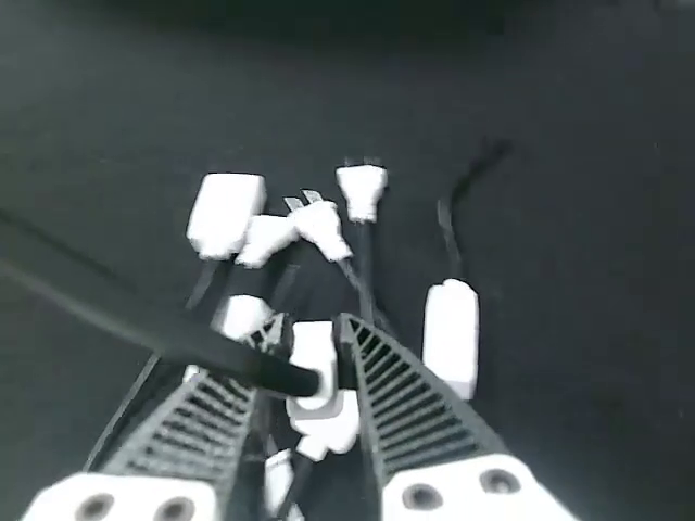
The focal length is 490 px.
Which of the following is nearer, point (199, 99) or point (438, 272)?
point (438, 272)

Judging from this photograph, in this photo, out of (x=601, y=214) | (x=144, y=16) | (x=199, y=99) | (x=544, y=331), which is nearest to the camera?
(x=544, y=331)

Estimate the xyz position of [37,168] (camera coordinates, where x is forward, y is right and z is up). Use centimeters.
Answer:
(34.9, -21.4, 5.9)

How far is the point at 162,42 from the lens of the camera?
40.2cm

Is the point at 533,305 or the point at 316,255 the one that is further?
the point at 316,255

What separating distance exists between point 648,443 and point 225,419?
0.201 m

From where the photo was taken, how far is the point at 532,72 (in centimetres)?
33.1

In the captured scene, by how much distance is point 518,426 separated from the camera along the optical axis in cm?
22.3

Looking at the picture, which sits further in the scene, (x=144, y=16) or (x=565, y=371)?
(x=144, y=16)

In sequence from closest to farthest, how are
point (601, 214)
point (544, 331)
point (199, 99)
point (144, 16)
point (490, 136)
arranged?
point (544, 331)
point (601, 214)
point (490, 136)
point (199, 99)
point (144, 16)

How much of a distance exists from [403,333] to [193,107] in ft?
0.746

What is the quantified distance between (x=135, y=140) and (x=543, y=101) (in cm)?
27.7

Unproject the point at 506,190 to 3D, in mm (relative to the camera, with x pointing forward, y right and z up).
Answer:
(286, 96, 36)

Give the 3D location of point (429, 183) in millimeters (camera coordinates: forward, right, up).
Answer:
(296, 53, 42)

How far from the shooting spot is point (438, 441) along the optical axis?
89 millimetres

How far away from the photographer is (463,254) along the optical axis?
0.269 m

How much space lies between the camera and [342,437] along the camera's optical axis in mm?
217

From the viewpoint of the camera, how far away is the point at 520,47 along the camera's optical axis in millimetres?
344

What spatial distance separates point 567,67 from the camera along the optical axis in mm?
328

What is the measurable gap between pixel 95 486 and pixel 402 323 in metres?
0.192

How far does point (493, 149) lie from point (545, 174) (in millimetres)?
34

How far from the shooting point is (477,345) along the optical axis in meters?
0.244

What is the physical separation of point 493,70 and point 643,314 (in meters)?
0.187
